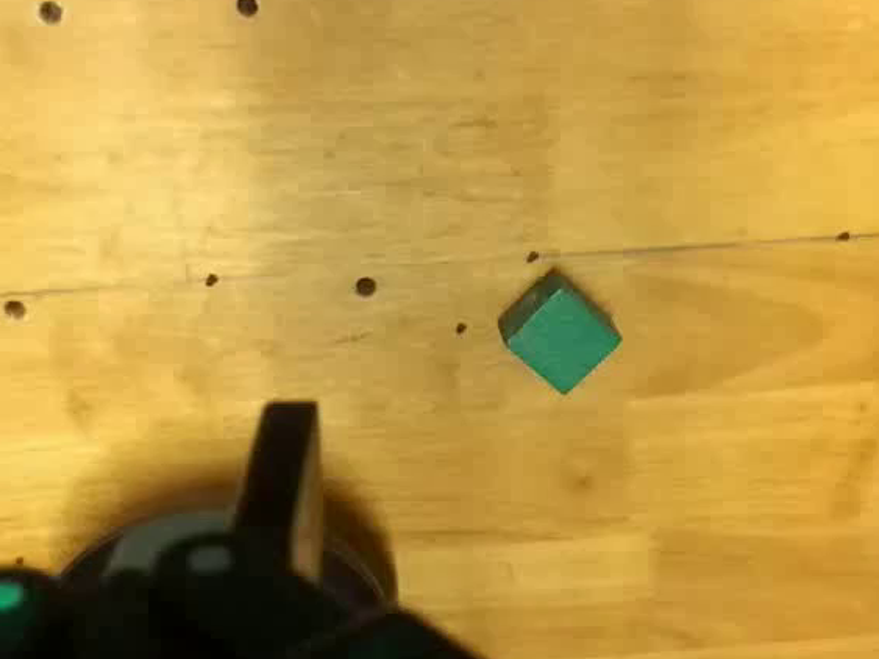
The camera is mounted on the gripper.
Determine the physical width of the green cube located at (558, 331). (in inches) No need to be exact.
2 in.

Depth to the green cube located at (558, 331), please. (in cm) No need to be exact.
51 cm.

